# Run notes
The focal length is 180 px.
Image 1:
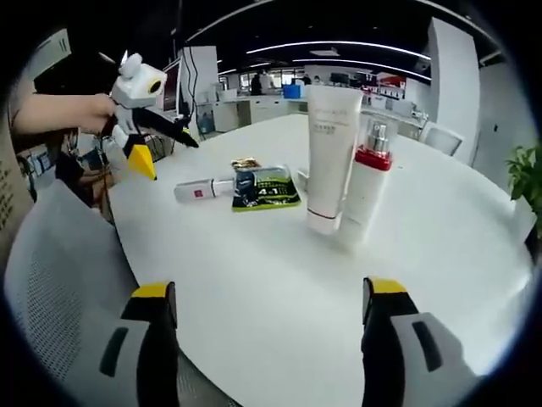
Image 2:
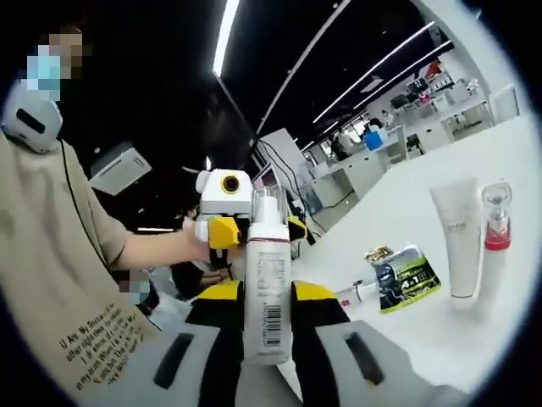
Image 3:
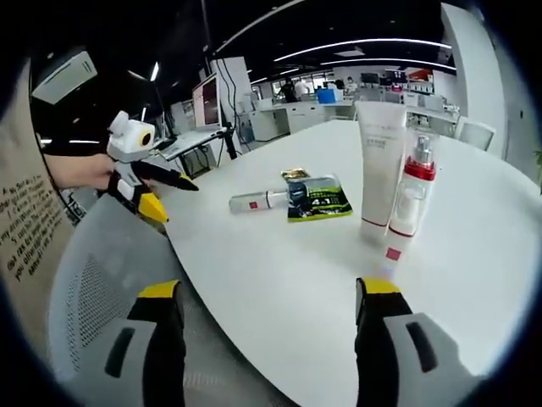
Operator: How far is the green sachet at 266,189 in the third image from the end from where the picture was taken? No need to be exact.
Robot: Roughly 34 centimeters.
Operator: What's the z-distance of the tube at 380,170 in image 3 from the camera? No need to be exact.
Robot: The camera is 17 centimeters from the tube at 380,170 in image 3.
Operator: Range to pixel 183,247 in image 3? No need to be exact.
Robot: The camera is 31 centimeters from pixel 183,247 in image 3.
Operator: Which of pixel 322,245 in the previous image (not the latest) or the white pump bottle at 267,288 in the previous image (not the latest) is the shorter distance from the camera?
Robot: The white pump bottle at 267,288 in the previous image (not the latest), I think.
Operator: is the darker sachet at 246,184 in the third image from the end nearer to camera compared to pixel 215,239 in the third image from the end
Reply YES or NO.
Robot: NO
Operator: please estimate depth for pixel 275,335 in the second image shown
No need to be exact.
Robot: Pixel 275,335 in the second image shown sits about 8 centimeters away.
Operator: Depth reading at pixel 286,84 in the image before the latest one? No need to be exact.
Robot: Roughly 280 centimeters from the viewpoint.
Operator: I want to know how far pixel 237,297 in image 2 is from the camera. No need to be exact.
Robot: Around 9 centimeters.
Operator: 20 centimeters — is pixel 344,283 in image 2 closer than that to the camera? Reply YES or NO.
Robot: NO
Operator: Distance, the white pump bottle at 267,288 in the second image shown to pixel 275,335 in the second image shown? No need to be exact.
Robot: 3 centimeters
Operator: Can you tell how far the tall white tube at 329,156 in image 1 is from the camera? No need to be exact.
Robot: 18 centimeters or so.
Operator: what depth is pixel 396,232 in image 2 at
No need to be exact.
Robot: Somewhere near 39 centimeters.
